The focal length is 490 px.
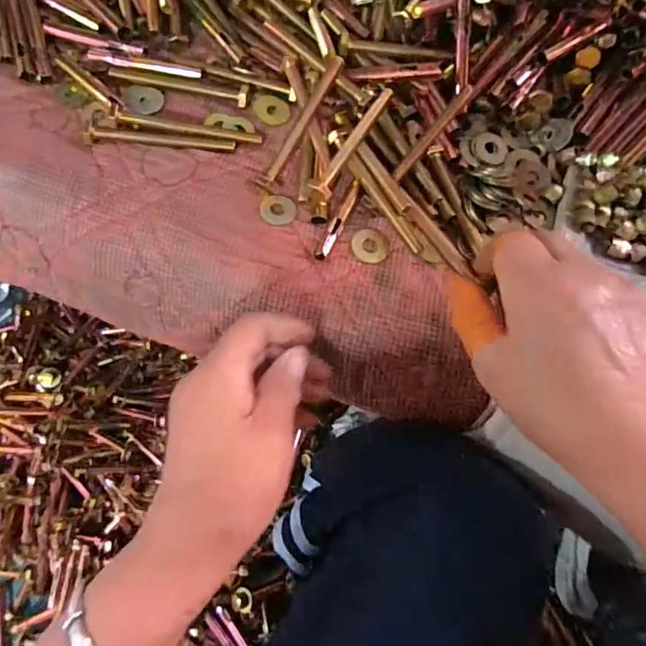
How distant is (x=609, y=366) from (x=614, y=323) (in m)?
0.02

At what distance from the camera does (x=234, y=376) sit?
0.24 m

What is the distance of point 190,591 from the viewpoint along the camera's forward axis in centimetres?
21.6

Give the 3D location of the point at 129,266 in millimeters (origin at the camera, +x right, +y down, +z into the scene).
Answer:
(-132, -40, 326)

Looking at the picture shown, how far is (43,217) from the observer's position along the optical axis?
1.064ft

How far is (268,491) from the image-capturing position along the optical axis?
0.765 feet

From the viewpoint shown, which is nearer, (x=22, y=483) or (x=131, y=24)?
(x=131, y=24)

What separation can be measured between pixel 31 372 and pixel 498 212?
1.943ft

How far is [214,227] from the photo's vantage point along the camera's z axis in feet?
1.04

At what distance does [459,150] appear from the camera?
350 mm

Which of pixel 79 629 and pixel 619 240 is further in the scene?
pixel 619 240

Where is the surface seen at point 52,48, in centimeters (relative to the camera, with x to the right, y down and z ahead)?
(-21.1, -21.4, 34.9)

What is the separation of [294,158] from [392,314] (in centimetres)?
13.3

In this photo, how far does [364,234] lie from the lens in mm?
323

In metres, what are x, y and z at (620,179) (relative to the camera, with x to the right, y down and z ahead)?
(0.195, -0.096, 0.321)

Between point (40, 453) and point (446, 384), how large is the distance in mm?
555

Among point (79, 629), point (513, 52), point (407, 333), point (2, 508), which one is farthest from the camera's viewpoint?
point (2, 508)

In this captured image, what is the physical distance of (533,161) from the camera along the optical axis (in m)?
0.34

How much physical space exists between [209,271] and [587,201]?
25.2cm

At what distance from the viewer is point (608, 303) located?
8.42 inches

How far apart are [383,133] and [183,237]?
0.16m

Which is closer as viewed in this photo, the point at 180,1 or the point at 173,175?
the point at 173,175

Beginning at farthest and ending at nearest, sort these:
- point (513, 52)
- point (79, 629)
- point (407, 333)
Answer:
point (513, 52), point (407, 333), point (79, 629)
